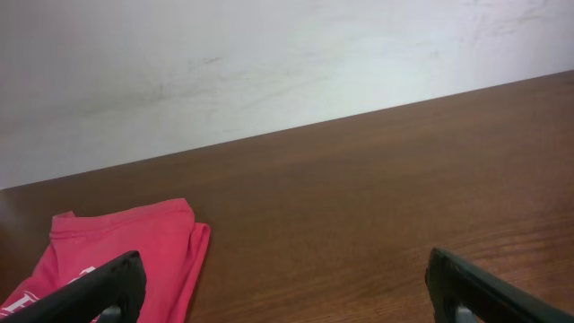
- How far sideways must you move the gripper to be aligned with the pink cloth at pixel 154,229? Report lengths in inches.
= 6.2 to the left
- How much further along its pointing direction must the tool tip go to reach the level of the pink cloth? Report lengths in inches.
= 8.0
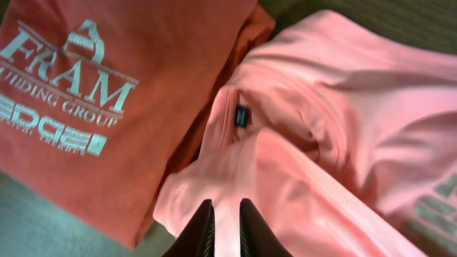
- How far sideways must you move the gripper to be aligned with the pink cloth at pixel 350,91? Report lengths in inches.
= 3.5 to the right
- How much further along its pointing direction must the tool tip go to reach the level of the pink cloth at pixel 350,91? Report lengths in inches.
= 3.6
